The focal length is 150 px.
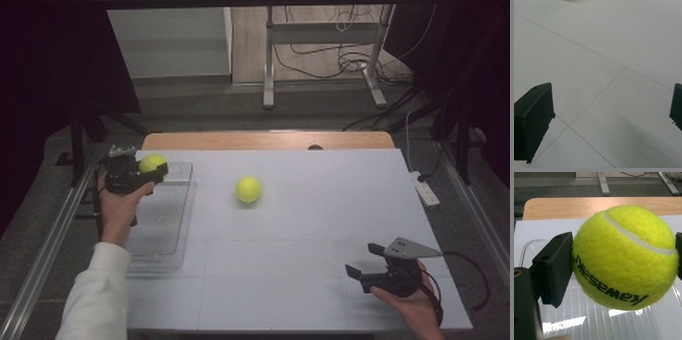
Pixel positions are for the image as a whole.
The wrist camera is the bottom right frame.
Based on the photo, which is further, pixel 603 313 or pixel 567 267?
pixel 603 313

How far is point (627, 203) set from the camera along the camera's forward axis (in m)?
0.394

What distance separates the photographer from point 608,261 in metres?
0.082

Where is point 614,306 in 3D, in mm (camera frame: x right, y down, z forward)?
(10, 31, 94)

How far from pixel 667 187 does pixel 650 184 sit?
20.5 cm

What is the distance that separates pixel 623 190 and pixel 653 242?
5.620 ft

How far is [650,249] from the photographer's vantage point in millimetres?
81

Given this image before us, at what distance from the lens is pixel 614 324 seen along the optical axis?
0.666 ft

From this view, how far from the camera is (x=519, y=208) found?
4.324ft

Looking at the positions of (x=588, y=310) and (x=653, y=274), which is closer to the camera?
(x=653, y=274)

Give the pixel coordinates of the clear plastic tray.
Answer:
(531, 247)

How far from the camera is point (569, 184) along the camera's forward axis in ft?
5.207

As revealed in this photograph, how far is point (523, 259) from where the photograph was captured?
0.551ft

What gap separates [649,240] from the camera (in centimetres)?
8.3

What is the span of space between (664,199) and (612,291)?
0.424 meters

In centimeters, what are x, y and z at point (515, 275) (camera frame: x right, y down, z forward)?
(-3.8, 0.9, 7.5)

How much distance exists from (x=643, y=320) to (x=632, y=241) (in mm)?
167
